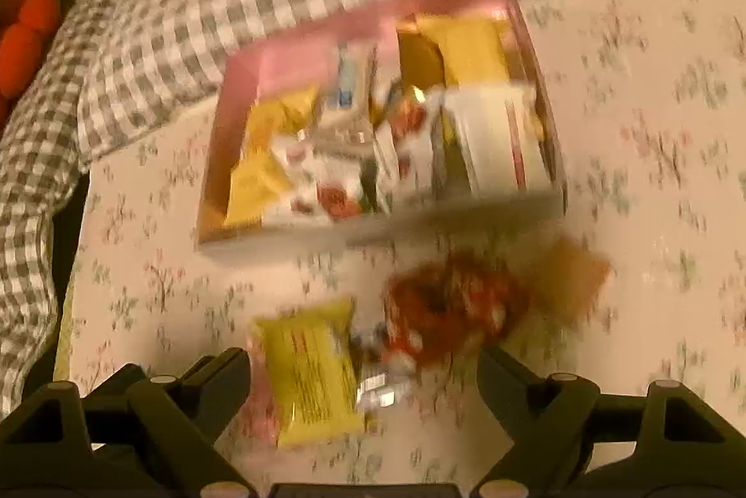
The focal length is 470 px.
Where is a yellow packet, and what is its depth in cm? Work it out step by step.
Pixel: (309, 362)
Opposite edges: (303, 310), (328, 437)
Size in pixels = sqrt((328 - 303)**2 + (437 - 310)**2) = 129 px
Real size ~ 7.6 cm
Distance from the camera = focal length * real size / size in pixels = 470 * 7.6 / 129 = 27.7 cm
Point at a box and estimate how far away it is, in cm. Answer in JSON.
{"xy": [295, 58], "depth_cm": 39.4}
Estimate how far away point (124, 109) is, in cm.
43.2
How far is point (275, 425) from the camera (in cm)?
26.9
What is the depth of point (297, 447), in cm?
28.5
